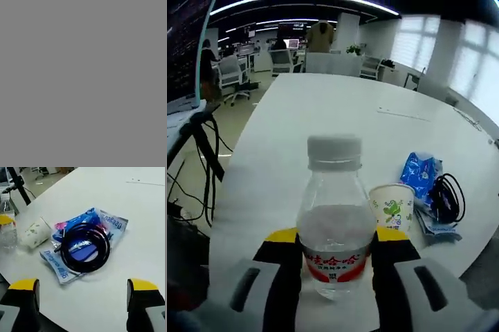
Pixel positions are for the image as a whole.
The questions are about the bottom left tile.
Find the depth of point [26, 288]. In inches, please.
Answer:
around 3.6 inches
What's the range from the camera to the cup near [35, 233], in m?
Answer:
around 0.308 metres
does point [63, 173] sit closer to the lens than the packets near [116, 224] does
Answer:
no
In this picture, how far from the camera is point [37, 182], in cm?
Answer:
around 346.2 centimetres
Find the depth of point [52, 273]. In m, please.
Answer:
around 0.276 metres
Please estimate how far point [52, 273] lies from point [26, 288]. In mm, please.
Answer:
around 187 millimetres
